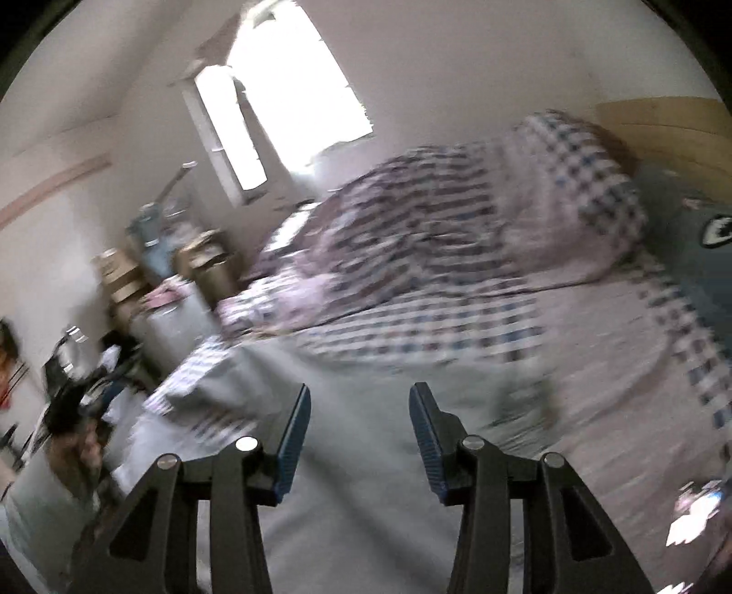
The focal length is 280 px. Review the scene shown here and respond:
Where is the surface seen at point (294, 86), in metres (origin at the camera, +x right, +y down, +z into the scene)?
(-0.367, -1.252, 1.116)

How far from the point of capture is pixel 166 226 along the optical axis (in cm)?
154.8

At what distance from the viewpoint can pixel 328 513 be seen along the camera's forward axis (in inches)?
10.62

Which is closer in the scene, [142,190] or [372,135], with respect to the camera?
[372,135]

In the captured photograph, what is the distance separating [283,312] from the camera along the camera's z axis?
88.1 cm

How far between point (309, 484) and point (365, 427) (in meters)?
0.110

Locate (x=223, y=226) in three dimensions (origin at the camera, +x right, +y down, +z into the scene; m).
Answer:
(-0.939, -0.606, 1.676)

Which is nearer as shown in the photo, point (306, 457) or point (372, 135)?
point (306, 457)

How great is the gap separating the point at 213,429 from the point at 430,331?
50.5cm

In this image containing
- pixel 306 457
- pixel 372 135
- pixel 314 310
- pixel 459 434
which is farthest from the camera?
pixel 372 135

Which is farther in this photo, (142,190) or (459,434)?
(142,190)

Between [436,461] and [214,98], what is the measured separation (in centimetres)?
211.9

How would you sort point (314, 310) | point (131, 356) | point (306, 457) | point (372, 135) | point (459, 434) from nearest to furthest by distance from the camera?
1. point (459, 434)
2. point (306, 457)
3. point (314, 310)
4. point (372, 135)
5. point (131, 356)

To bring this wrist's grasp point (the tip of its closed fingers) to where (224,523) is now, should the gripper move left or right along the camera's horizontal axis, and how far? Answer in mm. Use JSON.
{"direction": "left", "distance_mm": 32}

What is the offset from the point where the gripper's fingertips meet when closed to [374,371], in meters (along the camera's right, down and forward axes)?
(0.022, 0.062, 0.361)

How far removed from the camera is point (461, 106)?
35.41 inches

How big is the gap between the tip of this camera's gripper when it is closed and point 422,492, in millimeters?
202

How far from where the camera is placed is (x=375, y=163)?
119.7 centimetres

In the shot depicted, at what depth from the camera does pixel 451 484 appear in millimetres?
66

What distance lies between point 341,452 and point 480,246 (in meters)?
0.570

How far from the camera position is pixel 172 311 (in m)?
1.312

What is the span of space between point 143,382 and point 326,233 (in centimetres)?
149.5

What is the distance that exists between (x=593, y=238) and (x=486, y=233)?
285 millimetres

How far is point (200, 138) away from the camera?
4.411 ft

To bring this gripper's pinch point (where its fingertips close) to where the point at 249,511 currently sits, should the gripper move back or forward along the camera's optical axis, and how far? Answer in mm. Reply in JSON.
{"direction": "back", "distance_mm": 80}

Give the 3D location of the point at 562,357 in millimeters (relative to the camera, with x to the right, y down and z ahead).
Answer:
(296, 62, 335)

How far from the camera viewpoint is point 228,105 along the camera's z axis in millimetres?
1250
